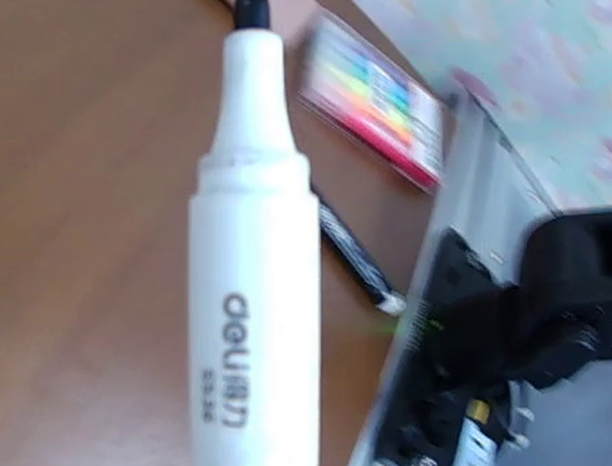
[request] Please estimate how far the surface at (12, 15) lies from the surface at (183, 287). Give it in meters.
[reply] Just about 0.168 m.
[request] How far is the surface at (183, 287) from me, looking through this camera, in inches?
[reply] It's about 10.5 in away.
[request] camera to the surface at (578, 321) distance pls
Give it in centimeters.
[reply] 26.0 cm or so.
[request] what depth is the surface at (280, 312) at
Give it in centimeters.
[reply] Roughly 5.4 cm from the viewpoint.
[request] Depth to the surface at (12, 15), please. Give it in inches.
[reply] Estimated at 9.9 in.
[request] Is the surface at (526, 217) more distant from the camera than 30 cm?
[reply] yes
